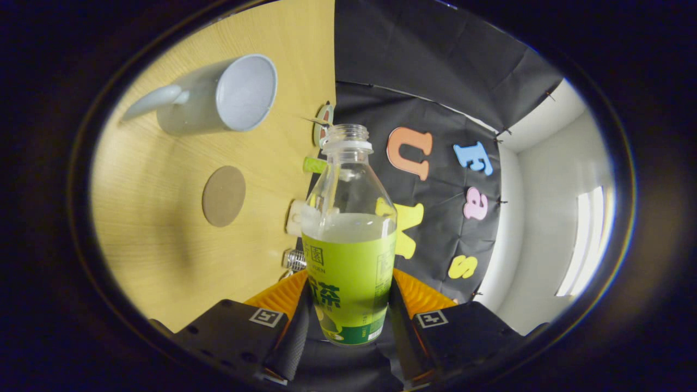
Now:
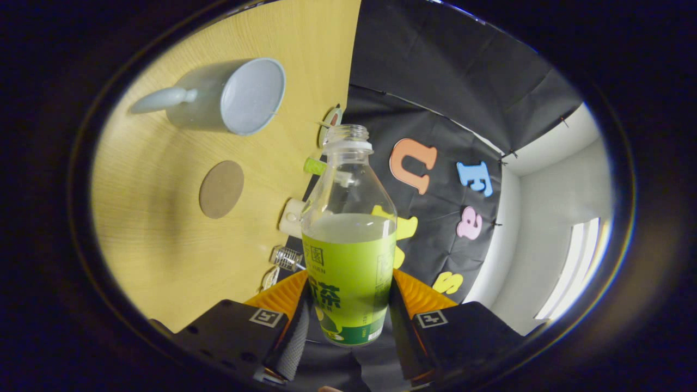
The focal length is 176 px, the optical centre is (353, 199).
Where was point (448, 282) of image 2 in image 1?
[463, 265]
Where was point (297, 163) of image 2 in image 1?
[295, 162]
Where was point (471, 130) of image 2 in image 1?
[462, 112]
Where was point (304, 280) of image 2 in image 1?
on the gripper
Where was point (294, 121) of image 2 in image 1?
[287, 121]
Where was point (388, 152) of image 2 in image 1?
[384, 142]
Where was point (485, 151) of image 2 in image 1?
[479, 131]
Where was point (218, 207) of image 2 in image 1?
[222, 215]
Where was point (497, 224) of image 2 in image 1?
[503, 202]
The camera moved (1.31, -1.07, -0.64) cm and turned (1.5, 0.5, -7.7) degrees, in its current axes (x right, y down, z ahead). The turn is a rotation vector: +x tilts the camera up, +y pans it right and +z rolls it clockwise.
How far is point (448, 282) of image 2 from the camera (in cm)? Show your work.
In image 1: (463, 265)
Lens distortion: too large to triangulate
Estimated depth ≈ 91.7 cm
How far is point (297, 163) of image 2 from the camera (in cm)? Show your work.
In image 1: (295, 162)
Lens distortion: too large to triangulate
Estimated depth ≈ 62.4 cm
